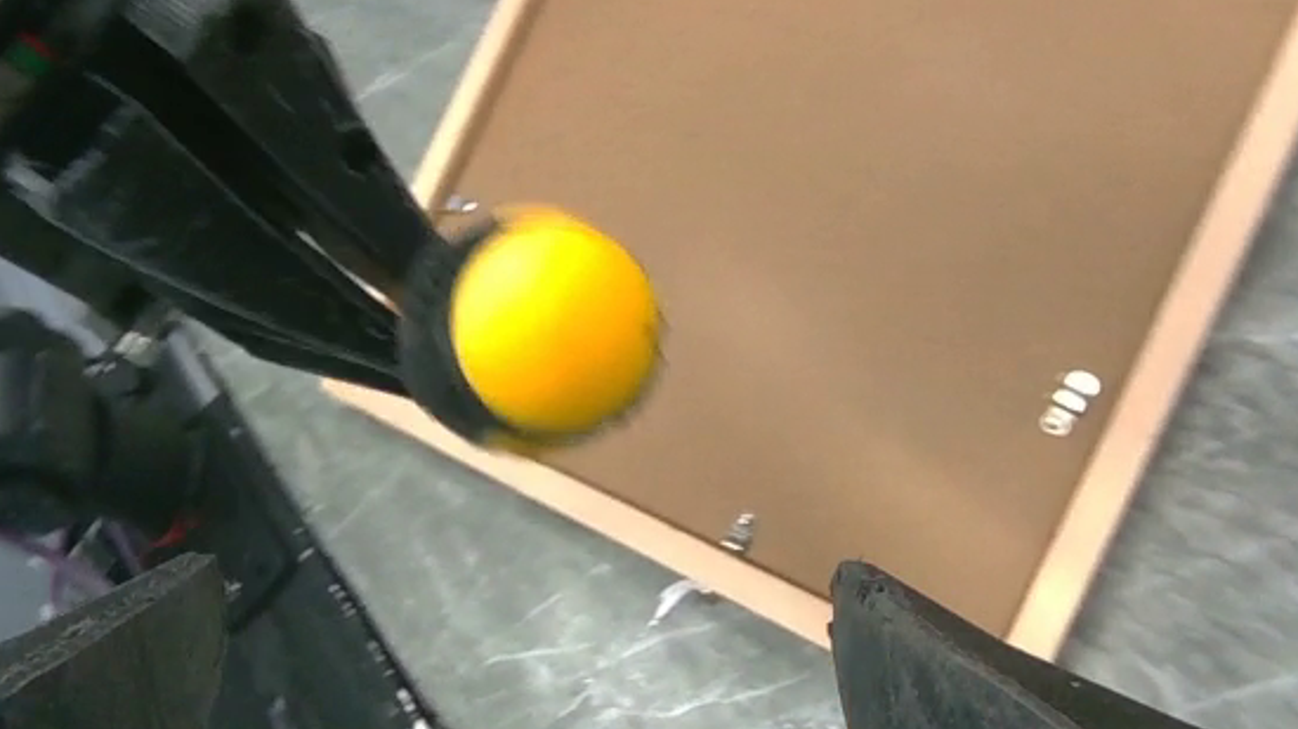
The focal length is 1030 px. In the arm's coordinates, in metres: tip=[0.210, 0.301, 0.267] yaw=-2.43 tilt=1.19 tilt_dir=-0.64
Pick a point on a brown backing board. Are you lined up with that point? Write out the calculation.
Brown backing board: pixel (916, 109)
Going straight down, the gripper lands at: (899, 666)
Error right in the image ~ 0.026 m
Error up in the image ~ 0.210 m
Image right, in the arm's axes = (cos(yaw), sin(yaw)) = (cos(-2.43), sin(-2.43)) = (-0.757, -0.653)
Image up, in the arm's axes = (-sin(yaw), cos(yaw)) = (0.653, -0.757)
Move = error right * image right + error up * image up = 0.026 * (-0.757, -0.653) + 0.210 * (0.653, -0.757) = (0.117, -0.176) m
New position = tip + move = (0.210, 0.301) + (0.117, -0.176) = (0.327, 0.125) m
Length of the move = sqrt(0.117**2 + (-0.176)**2) = 0.211 m
Lined up (within 0.02 m)? 0.211 >= 0.02, so no
